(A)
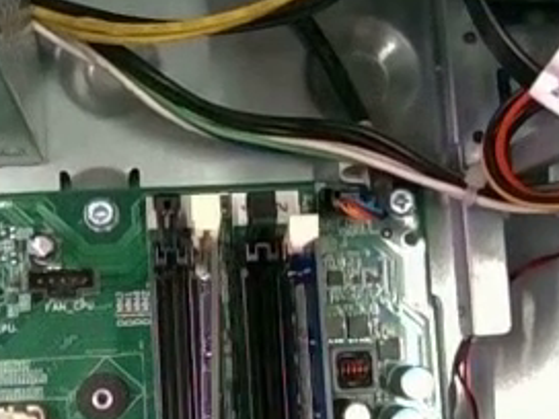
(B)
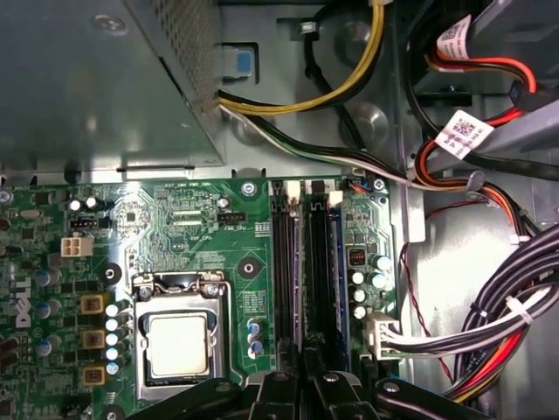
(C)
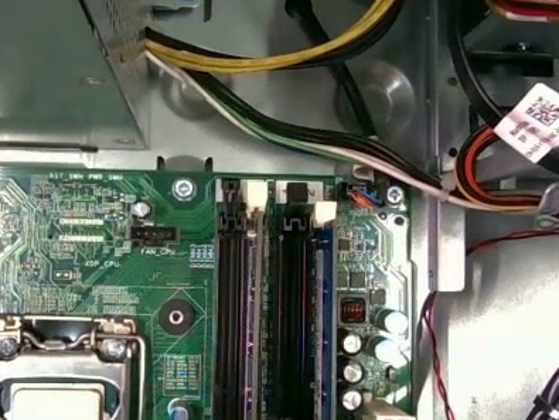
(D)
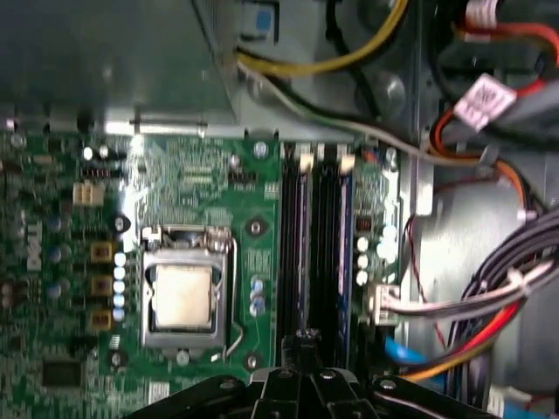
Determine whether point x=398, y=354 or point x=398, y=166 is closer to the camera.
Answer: Point x=398, y=354
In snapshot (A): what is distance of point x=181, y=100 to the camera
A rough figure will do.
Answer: 19 cm
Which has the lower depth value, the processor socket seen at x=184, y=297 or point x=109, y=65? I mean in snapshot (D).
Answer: Point x=109, y=65
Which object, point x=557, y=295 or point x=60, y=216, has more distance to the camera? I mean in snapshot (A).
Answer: Point x=557, y=295
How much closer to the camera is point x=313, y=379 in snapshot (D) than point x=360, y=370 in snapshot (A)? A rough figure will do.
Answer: 8 cm
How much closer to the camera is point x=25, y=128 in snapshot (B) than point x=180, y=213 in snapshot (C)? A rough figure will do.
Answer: 7 cm
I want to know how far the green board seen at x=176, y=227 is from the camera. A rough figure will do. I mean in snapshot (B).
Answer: 19 cm
